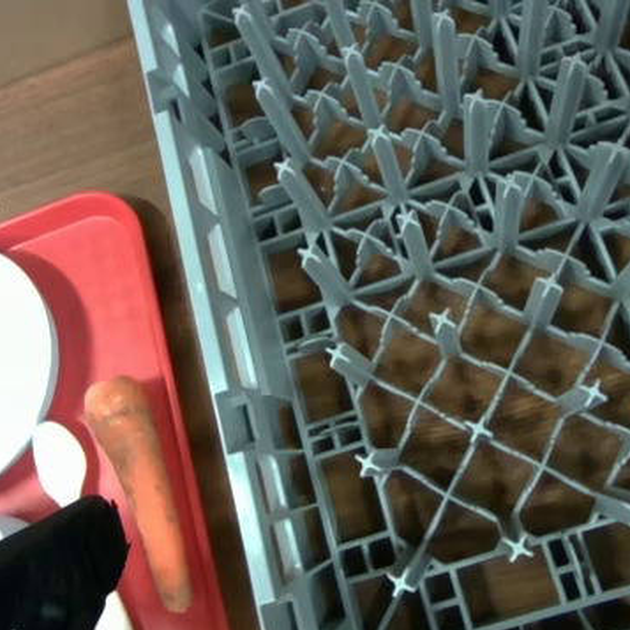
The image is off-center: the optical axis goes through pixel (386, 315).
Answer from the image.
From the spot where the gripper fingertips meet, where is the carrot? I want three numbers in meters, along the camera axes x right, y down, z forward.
[-0.160, 0.024, 0.249]
